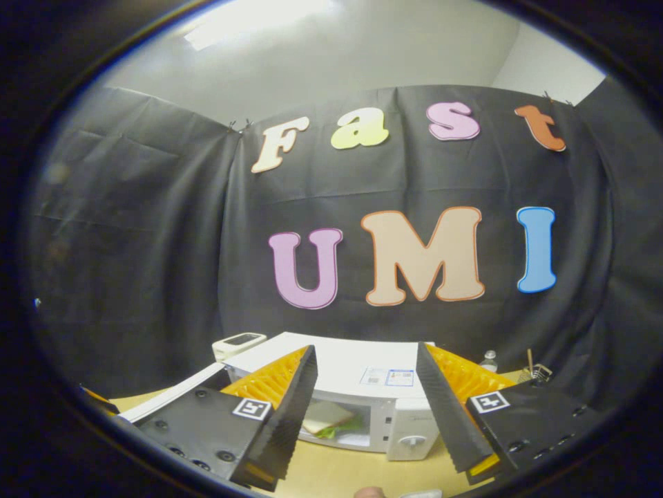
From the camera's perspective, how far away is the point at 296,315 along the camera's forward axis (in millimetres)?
725

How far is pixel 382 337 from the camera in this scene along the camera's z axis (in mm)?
612

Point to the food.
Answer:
[327, 419]

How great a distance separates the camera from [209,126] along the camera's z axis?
81.6 cm

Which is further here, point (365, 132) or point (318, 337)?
point (365, 132)

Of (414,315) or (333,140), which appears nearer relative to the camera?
(414,315)

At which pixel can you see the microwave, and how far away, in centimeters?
[360, 407], 28.9 centimeters

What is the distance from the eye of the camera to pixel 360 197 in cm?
66.4

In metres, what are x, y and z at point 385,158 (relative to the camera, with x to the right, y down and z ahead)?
(0.166, -0.334, 0.640)

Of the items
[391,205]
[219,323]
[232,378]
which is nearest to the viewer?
[232,378]

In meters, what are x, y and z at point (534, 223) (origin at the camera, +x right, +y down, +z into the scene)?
(0.596, -0.092, 0.442)

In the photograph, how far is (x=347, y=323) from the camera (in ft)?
2.149

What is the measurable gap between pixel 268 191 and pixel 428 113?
2.244 feet

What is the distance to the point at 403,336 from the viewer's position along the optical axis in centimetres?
58.9

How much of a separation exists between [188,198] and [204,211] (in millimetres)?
108

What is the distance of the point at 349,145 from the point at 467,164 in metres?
0.401

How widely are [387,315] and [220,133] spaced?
118.3cm

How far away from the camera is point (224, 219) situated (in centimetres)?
89.9

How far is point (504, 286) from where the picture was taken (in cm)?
48.3
